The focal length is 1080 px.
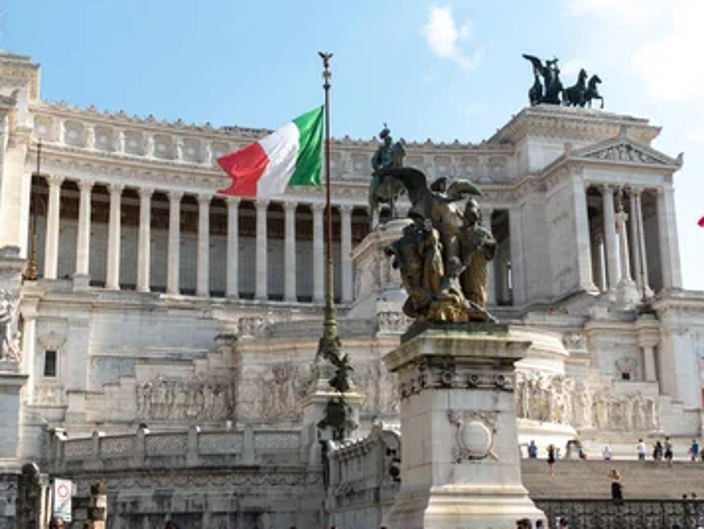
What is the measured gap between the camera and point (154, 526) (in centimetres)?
3727

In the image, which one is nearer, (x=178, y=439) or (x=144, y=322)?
(x=178, y=439)

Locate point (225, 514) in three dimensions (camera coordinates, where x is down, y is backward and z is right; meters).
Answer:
(8.61, -37.26, -4.36)

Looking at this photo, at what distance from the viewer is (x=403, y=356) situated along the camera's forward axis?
64.8 ft

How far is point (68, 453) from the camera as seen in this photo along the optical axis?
1596 inches

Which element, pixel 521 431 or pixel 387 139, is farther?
pixel 521 431

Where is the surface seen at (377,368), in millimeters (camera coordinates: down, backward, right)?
(5431, -56892, 1338)

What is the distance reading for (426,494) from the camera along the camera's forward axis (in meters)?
18.8

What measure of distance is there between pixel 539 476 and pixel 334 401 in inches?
300

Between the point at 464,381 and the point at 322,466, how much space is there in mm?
18720

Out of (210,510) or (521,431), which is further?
(521,431)

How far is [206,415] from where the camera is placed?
193 feet

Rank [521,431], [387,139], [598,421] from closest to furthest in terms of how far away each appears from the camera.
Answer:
[387,139] → [521,431] → [598,421]

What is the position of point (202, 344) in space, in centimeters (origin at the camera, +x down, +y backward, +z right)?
(523, -7068, -981)

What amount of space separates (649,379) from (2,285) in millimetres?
41260

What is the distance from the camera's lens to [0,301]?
1536 inches

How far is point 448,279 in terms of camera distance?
19.7m

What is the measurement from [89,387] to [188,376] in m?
7.09

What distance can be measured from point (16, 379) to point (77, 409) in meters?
17.8

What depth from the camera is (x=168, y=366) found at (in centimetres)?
5988

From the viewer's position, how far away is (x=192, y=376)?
5945cm

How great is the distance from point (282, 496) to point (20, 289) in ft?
105

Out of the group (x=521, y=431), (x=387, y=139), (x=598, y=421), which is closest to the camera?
(x=387, y=139)
